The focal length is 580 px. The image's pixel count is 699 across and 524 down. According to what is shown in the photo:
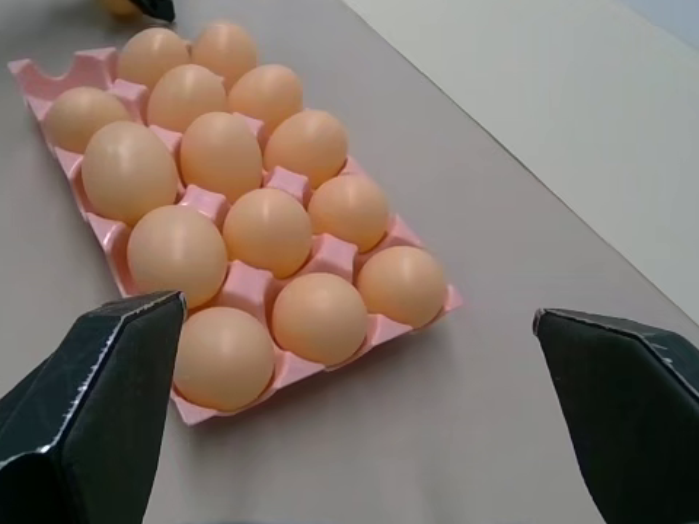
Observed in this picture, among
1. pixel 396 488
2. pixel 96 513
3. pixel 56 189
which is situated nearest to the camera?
pixel 96 513

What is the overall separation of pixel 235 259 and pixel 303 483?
0.10 metres

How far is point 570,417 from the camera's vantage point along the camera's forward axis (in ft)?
0.30

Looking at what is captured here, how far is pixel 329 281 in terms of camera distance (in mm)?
236

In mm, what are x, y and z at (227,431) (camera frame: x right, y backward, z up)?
(-48, -223, -67)

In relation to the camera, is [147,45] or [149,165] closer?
[149,165]

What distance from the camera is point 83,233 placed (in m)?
0.28

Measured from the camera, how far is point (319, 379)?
0.25 meters

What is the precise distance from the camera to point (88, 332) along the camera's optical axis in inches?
2.76

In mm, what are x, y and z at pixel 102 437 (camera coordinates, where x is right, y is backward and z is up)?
(-28, -63, -20)

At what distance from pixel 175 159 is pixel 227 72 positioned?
0.292 feet

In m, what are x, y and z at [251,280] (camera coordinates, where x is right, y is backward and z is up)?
(-0.041, -0.239, -0.008)

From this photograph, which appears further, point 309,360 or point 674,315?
point 674,315

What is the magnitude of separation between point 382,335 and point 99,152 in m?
0.14

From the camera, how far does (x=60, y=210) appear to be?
0.28 metres

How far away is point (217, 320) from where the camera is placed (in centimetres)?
21.2

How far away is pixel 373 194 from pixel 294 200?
0.04 metres

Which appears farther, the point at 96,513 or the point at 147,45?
the point at 147,45

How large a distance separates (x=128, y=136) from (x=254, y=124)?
0.08 metres

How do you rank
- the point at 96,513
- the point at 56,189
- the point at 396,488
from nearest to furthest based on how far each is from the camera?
the point at 96,513
the point at 396,488
the point at 56,189

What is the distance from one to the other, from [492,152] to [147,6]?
0.842 feet

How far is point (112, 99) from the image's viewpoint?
0.28 meters

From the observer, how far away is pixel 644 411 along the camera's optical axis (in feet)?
0.24
